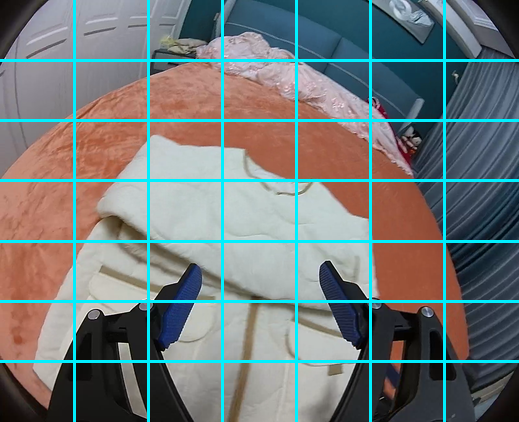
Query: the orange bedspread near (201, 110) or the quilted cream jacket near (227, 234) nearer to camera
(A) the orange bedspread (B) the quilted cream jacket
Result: (B)
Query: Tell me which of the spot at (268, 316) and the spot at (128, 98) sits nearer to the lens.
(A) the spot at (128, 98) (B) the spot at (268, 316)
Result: (B)
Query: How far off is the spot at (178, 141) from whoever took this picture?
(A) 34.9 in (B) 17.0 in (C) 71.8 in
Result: (B)
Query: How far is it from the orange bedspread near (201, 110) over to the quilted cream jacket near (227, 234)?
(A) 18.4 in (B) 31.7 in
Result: (A)
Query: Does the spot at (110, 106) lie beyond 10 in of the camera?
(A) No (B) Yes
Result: (B)
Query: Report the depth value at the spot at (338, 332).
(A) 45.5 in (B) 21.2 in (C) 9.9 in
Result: (C)
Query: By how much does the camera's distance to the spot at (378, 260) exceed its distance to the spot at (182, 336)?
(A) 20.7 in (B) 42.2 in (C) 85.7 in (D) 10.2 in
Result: (D)
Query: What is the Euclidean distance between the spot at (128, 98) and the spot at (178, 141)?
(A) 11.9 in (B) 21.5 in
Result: (A)
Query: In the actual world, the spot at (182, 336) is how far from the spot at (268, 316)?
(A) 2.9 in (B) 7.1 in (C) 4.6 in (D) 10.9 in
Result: (C)
